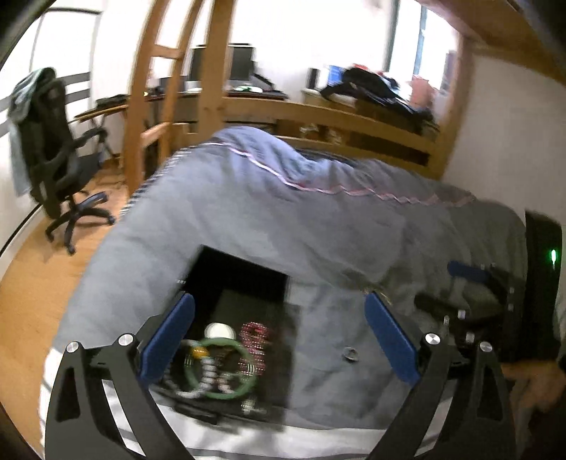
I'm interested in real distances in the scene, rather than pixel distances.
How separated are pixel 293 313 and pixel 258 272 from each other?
0.080 metres

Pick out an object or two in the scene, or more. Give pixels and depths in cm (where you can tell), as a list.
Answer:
- blue-grey duvet (318,219): 44.4 cm
- green bangle (221,368)
- office chair (60,156)
- black open box (244,276): 27.5 cm

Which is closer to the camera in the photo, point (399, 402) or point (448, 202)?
point (399, 402)

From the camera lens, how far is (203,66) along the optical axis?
0.564 m

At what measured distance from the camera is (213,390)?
18.4 cm

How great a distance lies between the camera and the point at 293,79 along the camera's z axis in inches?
62.50

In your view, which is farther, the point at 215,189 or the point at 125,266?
the point at 215,189

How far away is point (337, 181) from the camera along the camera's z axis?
576 mm

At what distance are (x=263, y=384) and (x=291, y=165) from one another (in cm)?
50.6

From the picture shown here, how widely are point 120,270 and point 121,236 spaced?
0.067 metres

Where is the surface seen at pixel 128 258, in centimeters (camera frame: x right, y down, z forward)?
(-20.5, 3.0, 24.1)

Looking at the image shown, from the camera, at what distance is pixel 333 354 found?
0.244 m

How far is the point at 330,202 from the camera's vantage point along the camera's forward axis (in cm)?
50.1

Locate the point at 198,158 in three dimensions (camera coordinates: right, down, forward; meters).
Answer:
(-0.176, -0.166, 0.427)

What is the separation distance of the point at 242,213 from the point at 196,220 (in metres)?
0.083

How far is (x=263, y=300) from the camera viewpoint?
11.64 inches

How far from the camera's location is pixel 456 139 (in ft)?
2.576

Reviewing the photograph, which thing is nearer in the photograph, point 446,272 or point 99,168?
point 446,272
